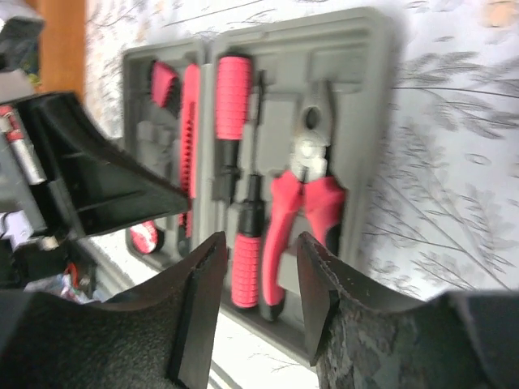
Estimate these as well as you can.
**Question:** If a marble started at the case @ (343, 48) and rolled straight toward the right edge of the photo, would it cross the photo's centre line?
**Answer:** no

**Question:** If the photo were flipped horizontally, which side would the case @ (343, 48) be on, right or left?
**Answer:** left

